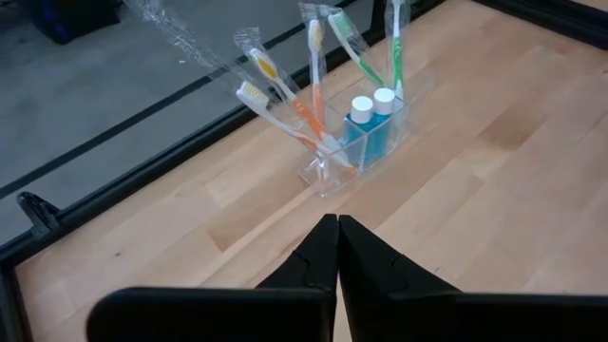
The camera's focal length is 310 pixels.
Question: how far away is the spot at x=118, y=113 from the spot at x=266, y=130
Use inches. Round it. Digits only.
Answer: 67

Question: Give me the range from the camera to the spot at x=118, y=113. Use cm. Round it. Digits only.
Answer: 176

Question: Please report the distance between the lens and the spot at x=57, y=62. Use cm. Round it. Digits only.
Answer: 210

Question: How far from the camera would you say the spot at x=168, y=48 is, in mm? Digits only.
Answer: 2107

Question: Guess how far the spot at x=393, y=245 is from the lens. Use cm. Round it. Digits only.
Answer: 34

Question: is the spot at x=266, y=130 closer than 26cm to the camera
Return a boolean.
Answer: false

